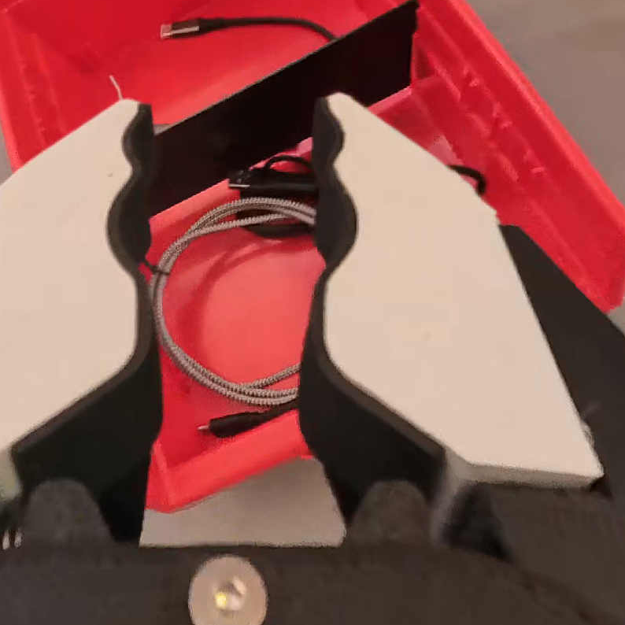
From the viewpoint of this photo, the black divider at [286, 105] is 0.309 meters away.
For the red bin at [532, 138] versus the spot at pixel [260, 332], closer to the camera is the red bin at [532, 138].
Measured from the camera, the farther of the spot at pixel [580, 471] and the spot at pixel [128, 2] is the spot at pixel [128, 2].
The range from the camera to the spot at pixel [386, 534] is 0.064 meters.
